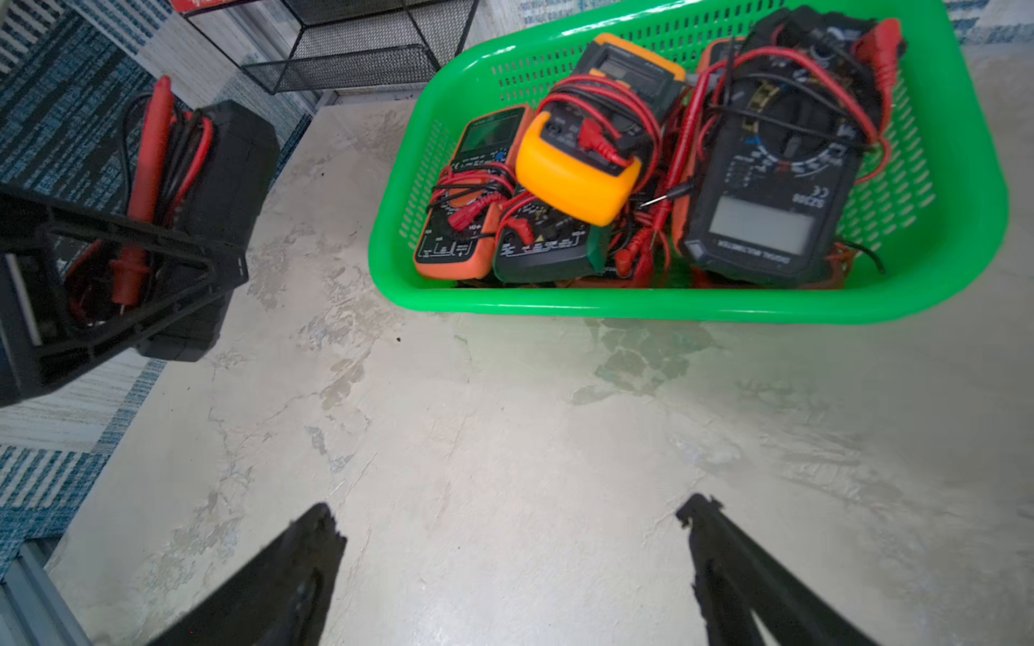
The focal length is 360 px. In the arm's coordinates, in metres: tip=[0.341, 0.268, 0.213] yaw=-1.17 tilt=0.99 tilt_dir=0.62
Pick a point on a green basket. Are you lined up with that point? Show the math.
Green basket: at (928, 213)
Going straight down, the gripper lands at: (600, 529)
Error right in the picture: about 0.195 m
Error up in the picture: about 0.137 m
Picture right, in the arm's axes = (cos(yaw), sin(yaw)) = (cos(-1.17), sin(-1.17)) = (0.390, -0.921)
Picture up, in the arm's axes = (-sin(yaw), cos(yaw)) = (0.921, 0.390)
Move = error right * picture right + error up * picture up = 0.195 * (0.390, -0.921) + 0.137 * (0.921, 0.390) = (0.202, -0.126) m
Goal = tip + move = (0.341, 0.268) + (0.202, -0.126) = (0.543, 0.142) m
Length of the move = sqrt(0.202^2 + (-0.126)^2) = 0.238 m
Lined up (within 0.02 m)? 0.238 >= 0.02, so no
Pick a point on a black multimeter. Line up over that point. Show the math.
Black multimeter: at (781, 176)
Going straight down, the gripper lands at: (600, 529)
Error right in the picture: about 0.120 m
Error up in the picture: about 0.146 m
Picture right, in the arm's axes = (cos(yaw), sin(yaw)) = (cos(-1.17), sin(-1.17)) = (0.390, -0.921)
Picture up, in the arm's axes = (-sin(yaw), cos(yaw)) = (0.921, 0.390)
Move = error right * picture right + error up * picture up = 0.120 * (0.390, -0.921) + 0.146 * (0.921, 0.390) = (0.181, -0.054) m
Goal = tip + move = (0.341, 0.268) + (0.181, -0.054) = (0.522, 0.214) m
Length of the move = sqrt(0.181^2 + (-0.054)^2) = 0.189 m
Lined up already (within 0.02 m)? 0.189 >= 0.02, so no
